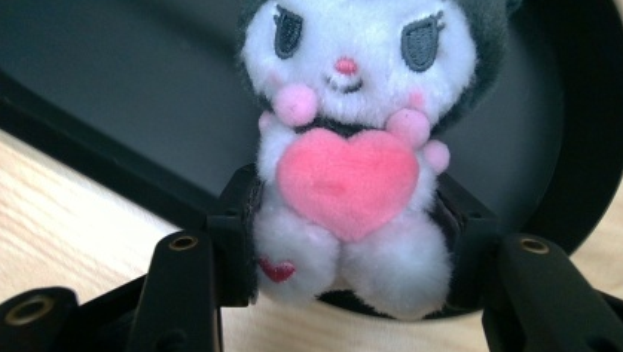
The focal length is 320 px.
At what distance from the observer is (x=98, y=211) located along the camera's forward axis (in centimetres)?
13.3

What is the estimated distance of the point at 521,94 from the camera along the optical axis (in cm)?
13.8

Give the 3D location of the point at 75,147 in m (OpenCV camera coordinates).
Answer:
(-0.096, -0.011, 0.130)

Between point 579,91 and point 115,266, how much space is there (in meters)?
0.203

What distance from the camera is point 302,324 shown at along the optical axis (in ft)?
0.441

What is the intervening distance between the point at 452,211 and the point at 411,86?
31mm

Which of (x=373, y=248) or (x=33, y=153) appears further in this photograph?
(x=33, y=153)

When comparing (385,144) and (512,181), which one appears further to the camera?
(512,181)

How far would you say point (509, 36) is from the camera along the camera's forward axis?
13.8 centimetres

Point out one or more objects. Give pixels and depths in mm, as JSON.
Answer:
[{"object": "plush toy", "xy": [347, 177], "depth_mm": 61}]

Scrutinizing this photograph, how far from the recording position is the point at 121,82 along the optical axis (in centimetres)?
13.2

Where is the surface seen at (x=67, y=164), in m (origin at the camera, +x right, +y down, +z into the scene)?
(-0.098, -0.005, 0.129)

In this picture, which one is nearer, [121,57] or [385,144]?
[385,144]

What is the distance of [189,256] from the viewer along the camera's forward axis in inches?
2.51

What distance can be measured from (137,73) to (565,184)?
0.587ft

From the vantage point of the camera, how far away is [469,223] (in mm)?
69

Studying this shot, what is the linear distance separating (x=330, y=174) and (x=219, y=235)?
0.029 m

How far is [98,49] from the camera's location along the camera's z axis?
0.433 feet
